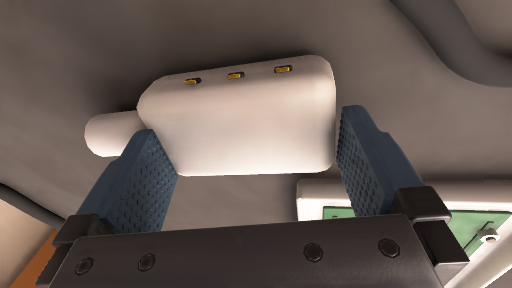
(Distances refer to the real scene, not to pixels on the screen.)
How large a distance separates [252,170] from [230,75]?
5.4 cm

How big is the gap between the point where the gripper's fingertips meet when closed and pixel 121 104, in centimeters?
9.6

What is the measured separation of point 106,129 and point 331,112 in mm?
127

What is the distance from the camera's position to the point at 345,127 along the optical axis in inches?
4.42

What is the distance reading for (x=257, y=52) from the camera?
0.12 metres

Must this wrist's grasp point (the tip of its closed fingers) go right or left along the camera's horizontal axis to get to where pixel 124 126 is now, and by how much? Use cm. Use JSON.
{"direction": "left", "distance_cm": 7.3}

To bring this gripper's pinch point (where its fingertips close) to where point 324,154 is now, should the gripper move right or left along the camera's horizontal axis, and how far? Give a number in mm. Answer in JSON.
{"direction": "right", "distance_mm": 38}

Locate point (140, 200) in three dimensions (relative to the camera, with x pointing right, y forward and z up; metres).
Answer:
(-0.051, 0.105, -0.025)

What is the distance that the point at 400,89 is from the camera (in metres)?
0.13

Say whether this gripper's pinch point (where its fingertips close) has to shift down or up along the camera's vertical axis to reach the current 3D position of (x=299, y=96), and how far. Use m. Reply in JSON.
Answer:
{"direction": "up", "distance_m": 0.020}

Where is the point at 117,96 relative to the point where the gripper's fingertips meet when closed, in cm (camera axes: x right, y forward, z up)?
(-8.8, 2.6, 3.2)

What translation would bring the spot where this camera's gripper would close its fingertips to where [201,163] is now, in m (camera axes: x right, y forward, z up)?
(-0.028, 0.005, -0.011)

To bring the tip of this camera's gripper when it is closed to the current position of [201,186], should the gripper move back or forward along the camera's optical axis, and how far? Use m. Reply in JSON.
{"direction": "forward", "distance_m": 0.082}

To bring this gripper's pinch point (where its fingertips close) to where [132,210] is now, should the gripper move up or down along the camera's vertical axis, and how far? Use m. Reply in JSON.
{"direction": "down", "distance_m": 0.027}

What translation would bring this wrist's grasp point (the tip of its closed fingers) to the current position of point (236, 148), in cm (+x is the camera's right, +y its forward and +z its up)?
(-0.7, -0.7, -0.2)

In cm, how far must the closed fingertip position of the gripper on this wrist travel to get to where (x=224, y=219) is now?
14.3

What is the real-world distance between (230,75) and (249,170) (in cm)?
5.4

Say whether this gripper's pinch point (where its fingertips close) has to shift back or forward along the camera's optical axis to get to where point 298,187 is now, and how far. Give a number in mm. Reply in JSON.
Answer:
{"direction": "forward", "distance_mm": 50}

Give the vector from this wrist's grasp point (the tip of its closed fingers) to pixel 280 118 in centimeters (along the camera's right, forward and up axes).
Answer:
(1.4, -2.4, 1.2)

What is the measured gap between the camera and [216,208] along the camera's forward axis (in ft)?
0.77
